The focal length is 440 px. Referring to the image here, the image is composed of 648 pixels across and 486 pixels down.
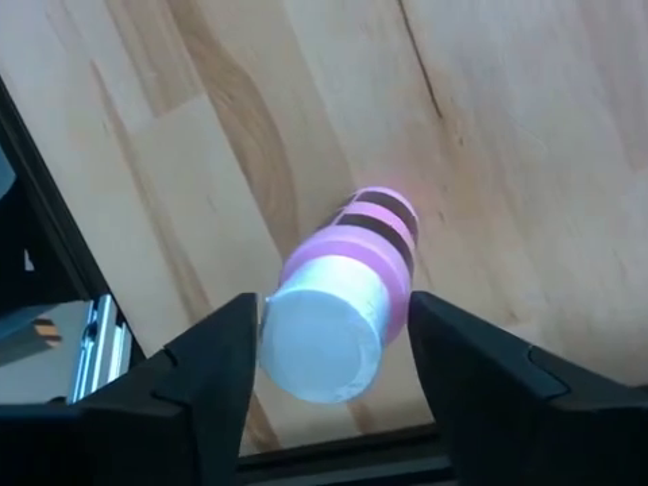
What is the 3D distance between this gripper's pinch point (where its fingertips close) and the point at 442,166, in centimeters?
8.3

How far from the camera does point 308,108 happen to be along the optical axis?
6.75 inches

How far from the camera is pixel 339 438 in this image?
21.4 cm

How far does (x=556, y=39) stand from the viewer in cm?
14.6

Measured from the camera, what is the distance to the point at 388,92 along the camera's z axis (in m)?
0.163

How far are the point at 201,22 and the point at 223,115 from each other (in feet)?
0.121

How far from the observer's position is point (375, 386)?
20.1 centimetres

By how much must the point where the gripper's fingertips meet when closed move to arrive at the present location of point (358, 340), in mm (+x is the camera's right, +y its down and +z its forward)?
(2, 1, -24)

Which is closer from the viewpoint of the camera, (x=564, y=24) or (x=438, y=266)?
(x=564, y=24)

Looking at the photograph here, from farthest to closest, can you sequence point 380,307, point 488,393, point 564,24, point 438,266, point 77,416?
point 438,266, point 564,24, point 380,307, point 488,393, point 77,416

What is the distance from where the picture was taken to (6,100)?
20.6 centimetres

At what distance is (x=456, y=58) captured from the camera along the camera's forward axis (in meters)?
0.154

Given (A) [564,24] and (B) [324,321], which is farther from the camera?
(A) [564,24]

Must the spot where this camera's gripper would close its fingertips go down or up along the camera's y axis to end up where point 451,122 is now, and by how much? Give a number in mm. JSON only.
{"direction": "up", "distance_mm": 61}

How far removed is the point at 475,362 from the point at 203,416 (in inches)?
1.78

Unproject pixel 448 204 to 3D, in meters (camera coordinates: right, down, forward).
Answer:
(0.047, -0.015, 0.170)

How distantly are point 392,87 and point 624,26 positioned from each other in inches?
2.89

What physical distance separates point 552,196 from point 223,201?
0.427 feet

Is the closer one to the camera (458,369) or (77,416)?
(77,416)

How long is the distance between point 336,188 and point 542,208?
0.076m

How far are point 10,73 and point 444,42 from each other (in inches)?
7.74

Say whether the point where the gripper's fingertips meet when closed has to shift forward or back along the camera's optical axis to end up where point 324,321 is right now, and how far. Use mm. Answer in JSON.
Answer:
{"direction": "back", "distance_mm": 23}

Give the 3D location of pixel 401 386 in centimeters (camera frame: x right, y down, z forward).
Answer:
(3.4, 6.4, 19.8)

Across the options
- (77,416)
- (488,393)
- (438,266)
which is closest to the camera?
(77,416)

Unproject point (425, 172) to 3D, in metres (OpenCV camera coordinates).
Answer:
(0.038, -0.027, 0.168)

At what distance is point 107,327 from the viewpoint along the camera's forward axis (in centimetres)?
22.0

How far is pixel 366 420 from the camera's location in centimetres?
20.8
